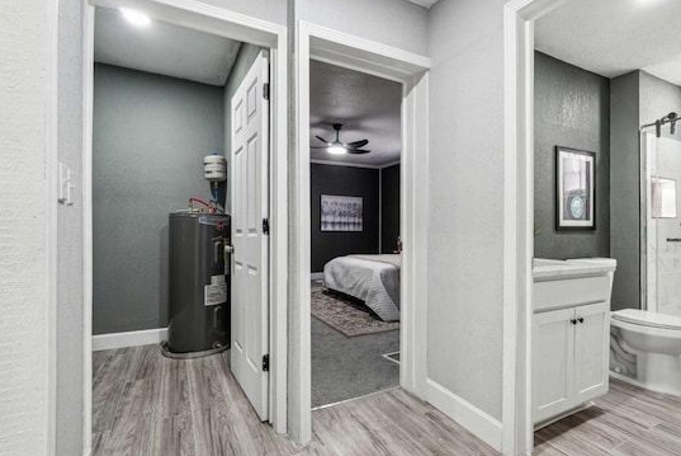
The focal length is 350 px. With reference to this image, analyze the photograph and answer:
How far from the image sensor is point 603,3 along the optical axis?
2119 mm

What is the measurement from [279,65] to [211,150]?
202cm

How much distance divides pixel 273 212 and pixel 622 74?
10.5 feet

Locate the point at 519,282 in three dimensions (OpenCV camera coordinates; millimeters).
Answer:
(840, 258, 1631)

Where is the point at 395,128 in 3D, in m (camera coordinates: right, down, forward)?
(0.81, -1.46, 5.24)

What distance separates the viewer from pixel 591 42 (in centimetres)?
251

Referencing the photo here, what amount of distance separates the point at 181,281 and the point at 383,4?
2.58 metres

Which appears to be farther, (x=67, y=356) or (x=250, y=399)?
(x=250, y=399)

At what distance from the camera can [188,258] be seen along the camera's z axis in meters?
3.05

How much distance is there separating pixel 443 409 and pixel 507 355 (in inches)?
26.1

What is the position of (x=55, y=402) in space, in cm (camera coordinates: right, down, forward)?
(-84, 52, 105)

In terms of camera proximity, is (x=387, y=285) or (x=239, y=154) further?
(x=387, y=285)

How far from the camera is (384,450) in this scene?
1722mm

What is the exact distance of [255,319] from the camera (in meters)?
2.09

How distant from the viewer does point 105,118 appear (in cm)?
326

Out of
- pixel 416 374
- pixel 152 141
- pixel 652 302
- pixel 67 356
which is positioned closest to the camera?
pixel 67 356

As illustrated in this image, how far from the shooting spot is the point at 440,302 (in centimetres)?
213

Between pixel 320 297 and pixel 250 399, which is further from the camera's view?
pixel 320 297

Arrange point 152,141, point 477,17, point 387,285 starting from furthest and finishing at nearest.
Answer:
point 387,285 > point 152,141 > point 477,17

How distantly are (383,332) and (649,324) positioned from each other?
85.5 inches

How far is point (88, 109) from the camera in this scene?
157cm

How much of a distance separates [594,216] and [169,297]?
3736mm

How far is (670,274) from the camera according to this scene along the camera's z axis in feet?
10.0
